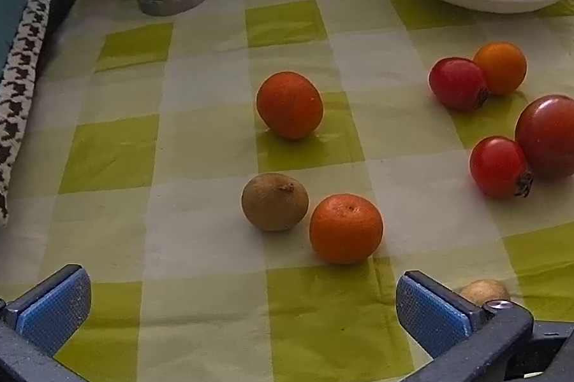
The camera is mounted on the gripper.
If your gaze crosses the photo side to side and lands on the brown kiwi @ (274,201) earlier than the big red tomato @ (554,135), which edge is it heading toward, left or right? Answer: Right
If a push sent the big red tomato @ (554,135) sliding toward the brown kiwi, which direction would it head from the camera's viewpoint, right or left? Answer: Left
